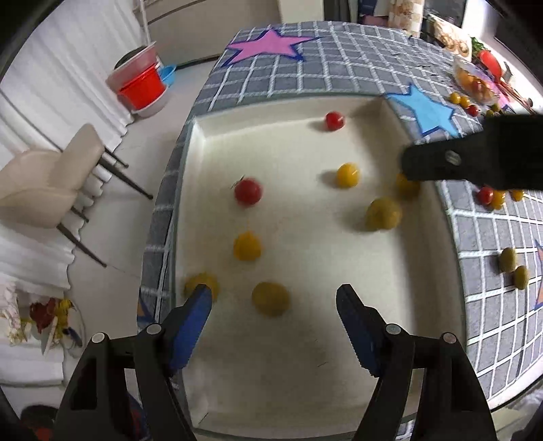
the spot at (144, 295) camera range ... 0.168m.
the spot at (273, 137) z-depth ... 0.200m.
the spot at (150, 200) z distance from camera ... 0.893m.
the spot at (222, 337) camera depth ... 0.144m.
